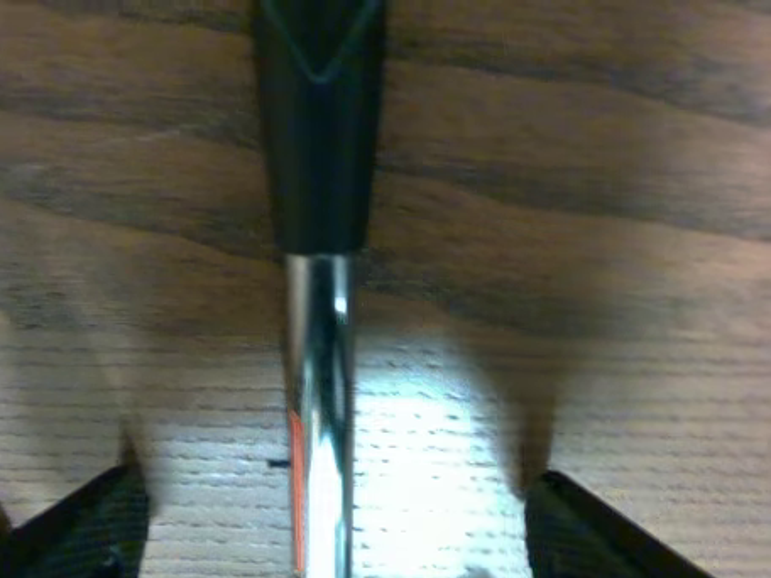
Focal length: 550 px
From the fingertips, the distance to the black-handled screwdriver comes to 7 cm.
